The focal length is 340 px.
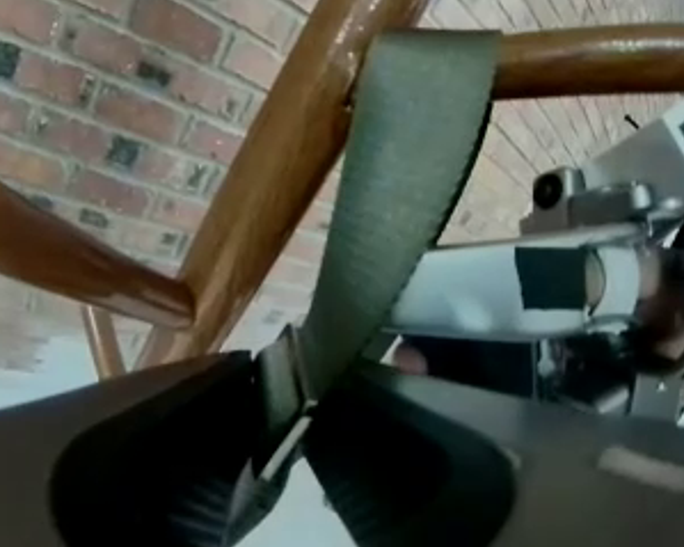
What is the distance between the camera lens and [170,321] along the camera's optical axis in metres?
0.125

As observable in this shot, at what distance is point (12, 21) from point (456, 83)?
0.435m

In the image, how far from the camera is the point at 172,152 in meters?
0.391

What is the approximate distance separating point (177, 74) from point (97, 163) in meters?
0.156

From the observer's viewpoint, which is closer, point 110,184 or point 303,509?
point 110,184

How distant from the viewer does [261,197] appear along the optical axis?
0.347 ft

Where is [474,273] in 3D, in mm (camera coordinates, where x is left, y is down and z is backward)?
(-39, 1, -103)

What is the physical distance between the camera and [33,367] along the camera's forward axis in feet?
1.641

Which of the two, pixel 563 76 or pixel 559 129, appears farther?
pixel 559 129

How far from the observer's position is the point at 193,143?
15.61 inches

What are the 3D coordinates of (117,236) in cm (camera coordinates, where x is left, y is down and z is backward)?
(31.8, -4.1, -42.8)

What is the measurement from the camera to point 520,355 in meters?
0.158

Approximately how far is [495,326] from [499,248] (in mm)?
23

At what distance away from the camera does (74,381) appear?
0.570 meters

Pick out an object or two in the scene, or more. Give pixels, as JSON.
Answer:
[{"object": "olive backpack strap", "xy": [410, 179]}]

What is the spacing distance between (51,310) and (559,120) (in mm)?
1194

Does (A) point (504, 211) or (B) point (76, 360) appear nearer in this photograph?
(B) point (76, 360)

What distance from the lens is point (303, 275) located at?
2.235 ft
